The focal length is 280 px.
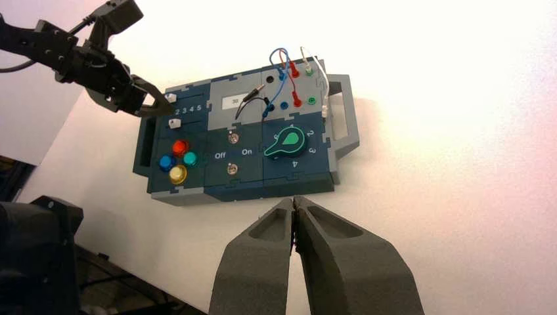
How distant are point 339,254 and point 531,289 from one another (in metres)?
0.440

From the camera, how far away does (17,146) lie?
0.663m

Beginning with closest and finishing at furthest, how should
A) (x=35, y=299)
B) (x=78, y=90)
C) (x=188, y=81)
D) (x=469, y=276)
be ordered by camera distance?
1. (x=469, y=276)
2. (x=35, y=299)
3. (x=188, y=81)
4. (x=78, y=90)

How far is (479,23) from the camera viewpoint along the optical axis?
0.499m

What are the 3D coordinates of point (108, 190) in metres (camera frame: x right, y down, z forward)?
(-0.373, 0.077, 0.611)

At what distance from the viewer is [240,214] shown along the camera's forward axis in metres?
0.504

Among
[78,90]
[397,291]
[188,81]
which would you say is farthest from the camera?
[78,90]

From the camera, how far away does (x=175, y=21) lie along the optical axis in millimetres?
745

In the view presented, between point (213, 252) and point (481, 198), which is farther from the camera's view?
point (213, 252)

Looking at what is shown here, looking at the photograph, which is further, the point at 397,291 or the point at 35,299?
the point at 35,299

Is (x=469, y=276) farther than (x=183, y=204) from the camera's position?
No

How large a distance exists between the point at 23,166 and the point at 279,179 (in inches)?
27.83

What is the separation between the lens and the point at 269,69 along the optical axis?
0.489 m

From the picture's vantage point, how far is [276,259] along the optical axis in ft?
0.249

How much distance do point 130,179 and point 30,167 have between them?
0.328 metres

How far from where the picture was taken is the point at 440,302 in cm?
37.8

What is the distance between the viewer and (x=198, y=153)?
0.469 meters

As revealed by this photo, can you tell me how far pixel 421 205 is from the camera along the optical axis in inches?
16.78

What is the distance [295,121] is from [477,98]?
0.304m

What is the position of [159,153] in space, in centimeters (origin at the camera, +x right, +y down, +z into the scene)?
(-20.8, -0.4, 49.4)

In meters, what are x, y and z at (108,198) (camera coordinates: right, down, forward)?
(-0.369, 0.093, 0.604)

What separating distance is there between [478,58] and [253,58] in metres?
0.429

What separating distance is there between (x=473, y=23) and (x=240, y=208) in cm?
54.1
